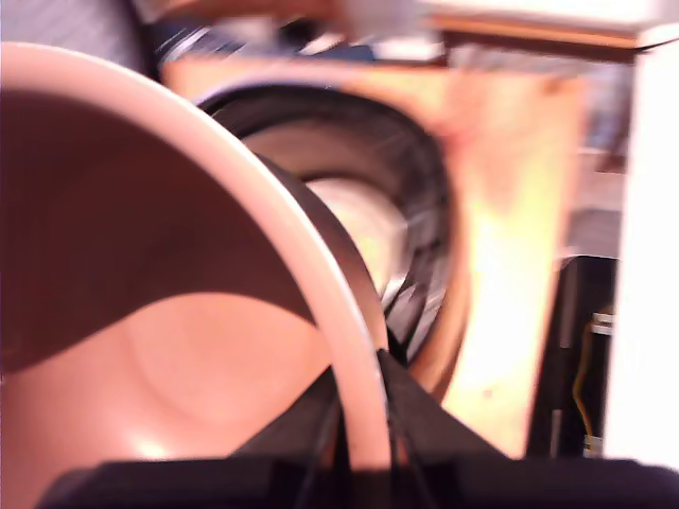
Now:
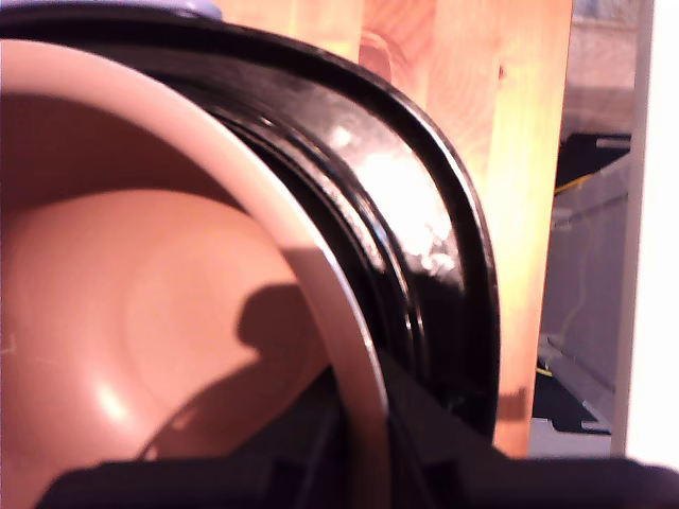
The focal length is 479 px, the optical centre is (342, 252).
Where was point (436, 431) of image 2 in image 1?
on the gripper
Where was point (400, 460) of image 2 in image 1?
on the gripper
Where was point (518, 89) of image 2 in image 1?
[554, 149]
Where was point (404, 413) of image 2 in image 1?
on the gripper
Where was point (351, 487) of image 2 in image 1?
on the gripper
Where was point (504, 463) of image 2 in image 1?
on the gripper
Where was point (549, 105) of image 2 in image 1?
[575, 160]
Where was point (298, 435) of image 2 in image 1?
on the gripper
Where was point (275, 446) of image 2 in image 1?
on the gripper
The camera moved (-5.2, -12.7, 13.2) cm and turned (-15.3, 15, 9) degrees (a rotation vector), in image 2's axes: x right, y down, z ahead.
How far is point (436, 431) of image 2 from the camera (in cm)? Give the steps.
Match in image 1: it moves with the camera, so can't triangulate
Depth ≈ 8.7 cm
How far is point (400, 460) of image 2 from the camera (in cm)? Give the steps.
Match in image 1: it moves with the camera, so can't triangulate
Depth ≈ 9.2 cm
